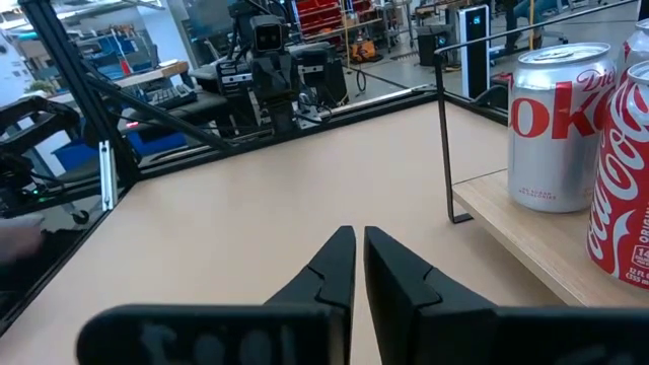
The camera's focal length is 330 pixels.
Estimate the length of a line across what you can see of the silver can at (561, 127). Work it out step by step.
Physical span ≈ 12.7 cm
Edges: (559, 211), (563, 45)
Span in pixels = √((563 - 559)² + (211 - 45)²) = 166 px
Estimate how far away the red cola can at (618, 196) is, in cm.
20.0
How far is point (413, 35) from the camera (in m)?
4.46
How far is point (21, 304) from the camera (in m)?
0.42
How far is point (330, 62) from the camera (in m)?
0.58
